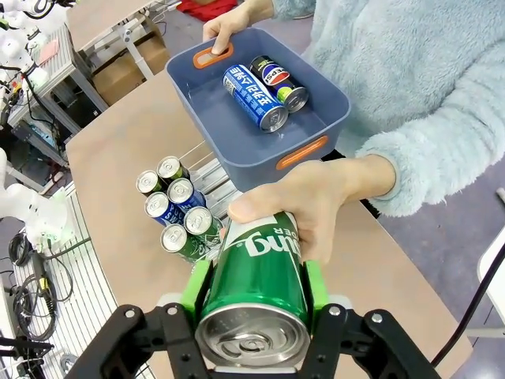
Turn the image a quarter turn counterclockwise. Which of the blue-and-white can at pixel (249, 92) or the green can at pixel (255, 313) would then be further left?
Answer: The blue-and-white can.
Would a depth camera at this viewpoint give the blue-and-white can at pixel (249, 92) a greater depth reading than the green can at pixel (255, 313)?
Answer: Yes.
